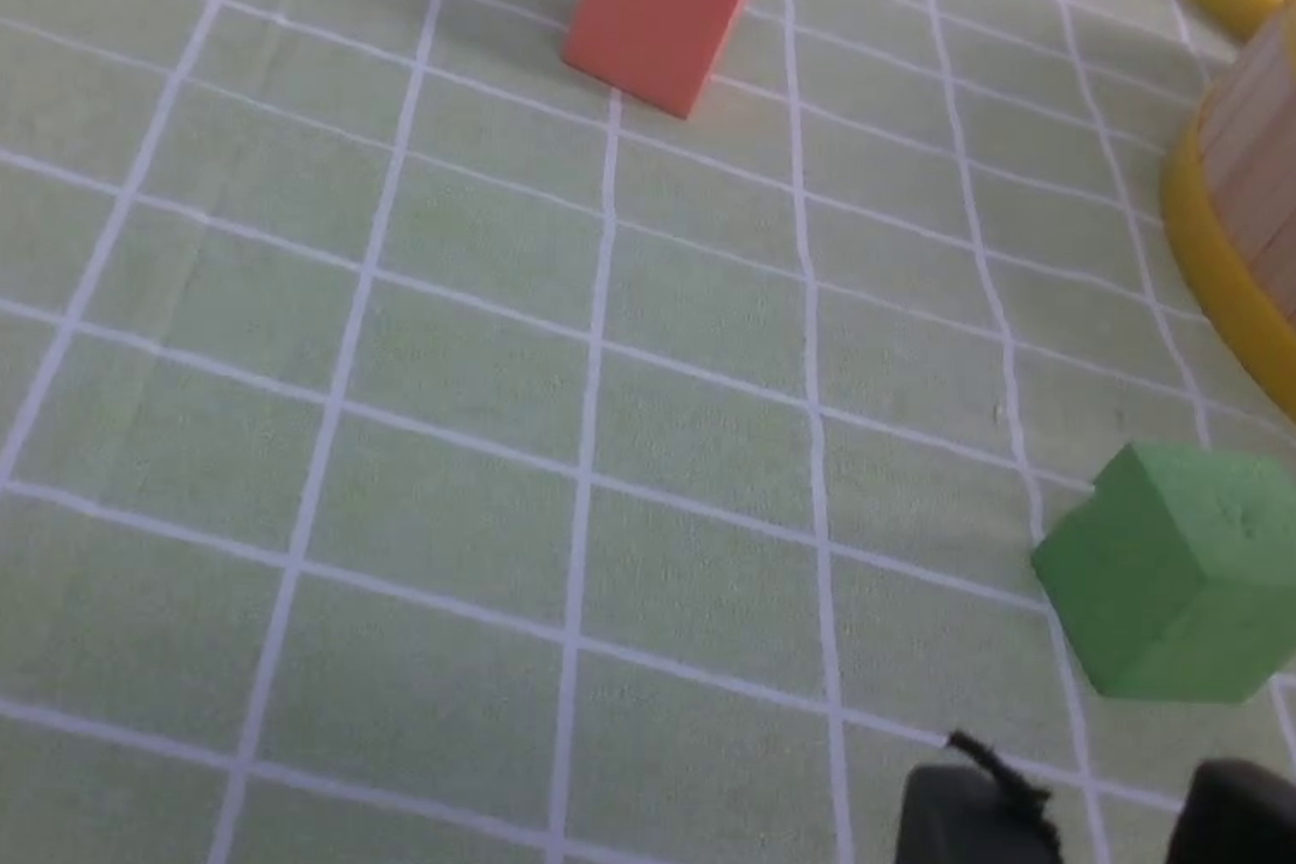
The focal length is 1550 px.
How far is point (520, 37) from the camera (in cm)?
38.5
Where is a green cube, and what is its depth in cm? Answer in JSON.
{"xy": [1188, 568], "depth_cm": 27.0}
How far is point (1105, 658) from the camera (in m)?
0.29
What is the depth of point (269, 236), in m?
0.30
